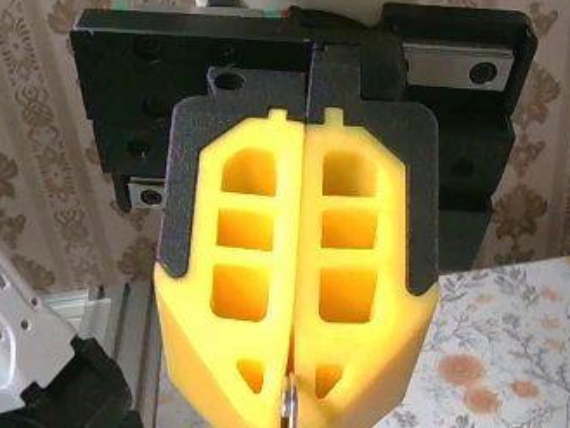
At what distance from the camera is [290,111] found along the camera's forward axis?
0.134 m

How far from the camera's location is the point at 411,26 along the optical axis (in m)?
0.155

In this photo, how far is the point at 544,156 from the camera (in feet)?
2.457

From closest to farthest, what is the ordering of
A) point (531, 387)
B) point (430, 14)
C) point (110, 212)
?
1. point (430, 14)
2. point (531, 387)
3. point (110, 212)

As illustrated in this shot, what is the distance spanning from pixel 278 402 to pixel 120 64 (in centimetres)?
8.3

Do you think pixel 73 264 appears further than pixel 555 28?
Yes

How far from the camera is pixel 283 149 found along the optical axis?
5.07 inches

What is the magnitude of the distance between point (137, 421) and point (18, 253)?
0.304 m

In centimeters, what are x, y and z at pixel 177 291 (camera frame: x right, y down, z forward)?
(-1.9, 1.4, 11.7)

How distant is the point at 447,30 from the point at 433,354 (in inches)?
19.56

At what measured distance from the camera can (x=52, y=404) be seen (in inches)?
15.63

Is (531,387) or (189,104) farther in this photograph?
(531,387)

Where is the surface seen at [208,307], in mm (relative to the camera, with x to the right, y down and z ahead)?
(-13, 16, 116)

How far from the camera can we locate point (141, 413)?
584mm

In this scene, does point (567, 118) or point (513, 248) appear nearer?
point (567, 118)

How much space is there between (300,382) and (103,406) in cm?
34.9

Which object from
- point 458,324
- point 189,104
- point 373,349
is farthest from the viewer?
point 458,324

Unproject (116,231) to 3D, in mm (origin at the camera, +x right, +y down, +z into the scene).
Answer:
(-185, 19, 741)

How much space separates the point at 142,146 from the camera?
0.169m

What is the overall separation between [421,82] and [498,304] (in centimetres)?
54.7

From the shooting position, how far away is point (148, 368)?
2.084 ft

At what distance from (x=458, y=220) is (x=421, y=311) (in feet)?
0.214

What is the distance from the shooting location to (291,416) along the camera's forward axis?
0.105 meters
